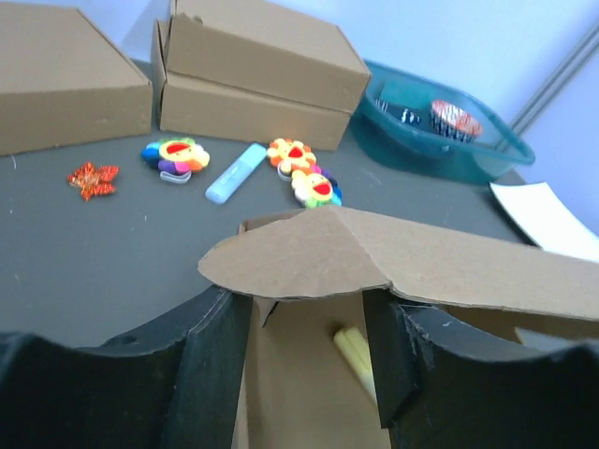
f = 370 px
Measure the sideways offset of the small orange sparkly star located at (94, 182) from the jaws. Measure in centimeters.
20.4 centimeters to the left
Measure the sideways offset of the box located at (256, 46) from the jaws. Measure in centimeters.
6.1 centimeters to the left
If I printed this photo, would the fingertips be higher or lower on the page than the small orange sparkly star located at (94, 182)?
lower
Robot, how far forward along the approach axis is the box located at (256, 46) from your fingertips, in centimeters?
about 36.1 centimeters
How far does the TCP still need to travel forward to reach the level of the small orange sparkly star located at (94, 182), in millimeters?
about 173 millimeters
